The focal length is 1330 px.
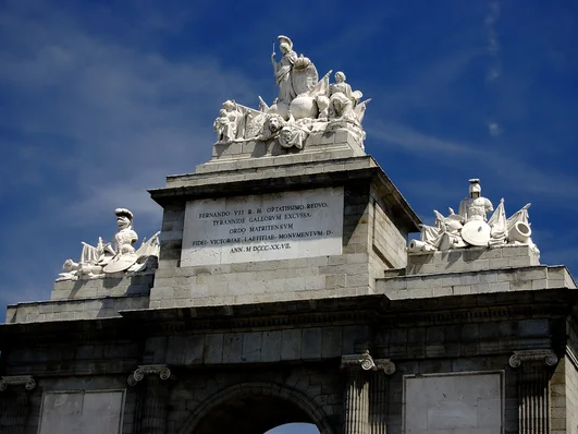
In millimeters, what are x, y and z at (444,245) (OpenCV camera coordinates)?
(3365, 623, 28782)

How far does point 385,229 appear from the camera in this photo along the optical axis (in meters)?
30.1

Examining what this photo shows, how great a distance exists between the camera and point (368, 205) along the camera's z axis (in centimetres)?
2902

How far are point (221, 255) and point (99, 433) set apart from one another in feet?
15.7

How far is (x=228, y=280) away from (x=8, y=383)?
5.92 metres

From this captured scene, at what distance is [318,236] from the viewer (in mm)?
29154

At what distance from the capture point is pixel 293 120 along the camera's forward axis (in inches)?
1220

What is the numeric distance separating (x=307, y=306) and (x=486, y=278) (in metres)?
3.78

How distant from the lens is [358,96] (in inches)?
1225

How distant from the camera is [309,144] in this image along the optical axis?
30.5m

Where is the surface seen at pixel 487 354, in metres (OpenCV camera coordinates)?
(4.05, 2.81, 27.19)

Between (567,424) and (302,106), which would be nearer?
(567,424)

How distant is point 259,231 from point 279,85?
13.7ft

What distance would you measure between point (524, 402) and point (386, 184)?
235 inches

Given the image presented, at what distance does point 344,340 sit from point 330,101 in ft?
19.8

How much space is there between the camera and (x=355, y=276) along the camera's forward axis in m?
28.2

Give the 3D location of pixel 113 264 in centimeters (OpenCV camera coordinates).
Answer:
(-418, 113, 3182)

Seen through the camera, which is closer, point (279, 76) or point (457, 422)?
point (457, 422)

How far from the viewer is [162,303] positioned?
29.6 m

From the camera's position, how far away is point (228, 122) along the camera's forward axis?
103ft

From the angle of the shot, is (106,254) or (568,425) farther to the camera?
(106,254)
